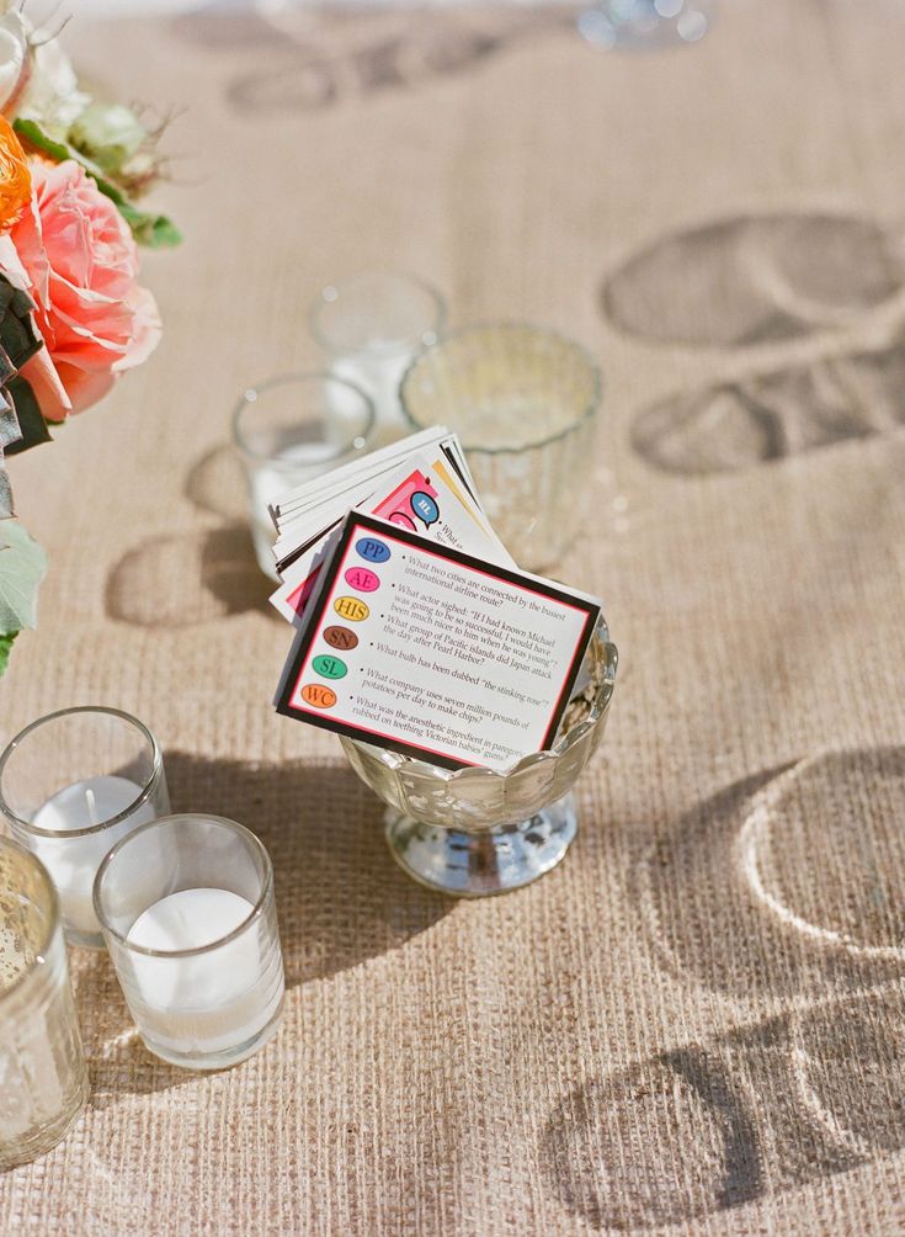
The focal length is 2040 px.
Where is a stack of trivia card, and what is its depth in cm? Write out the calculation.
Location: (421, 612)
Endpoints: (308, 482), (536, 750)
Apparent span = sqrt((536 - 308)**2 + (750 - 482)**2) = 352 px
Physical span ~ 10.1 cm
Distance from the camera = focal length * physical span / apparent span = 2040 * 10.1 / 352 = 58.5 cm
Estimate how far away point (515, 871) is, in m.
0.65
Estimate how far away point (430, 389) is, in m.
0.76
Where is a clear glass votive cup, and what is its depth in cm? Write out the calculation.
Location: (196, 939)
Endpoints: (169, 818), (221, 1067)
Apparent span = sqrt((221 - 169)**2 + (1067 - 818)**2) = 254 px
Physical span ~ 7.4 cm
Distance from the camera = focal length * physical span / apparent span = 2040 * 7.4 / 254 = 59.4 cm
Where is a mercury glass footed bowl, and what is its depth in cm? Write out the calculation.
Location: (488, 802)
Endpoints: (395, 859), (608, 710)
Apparent span = sqrt((608 - 395)**2 + (859 - 710)**2) = 260 px
Physical span ~ 7.8 cm
Distance from the camera = focal length * physical span / apparent span = 2040 * 7.8 / 260 = 61.2 cm
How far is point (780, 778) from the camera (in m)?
0.67
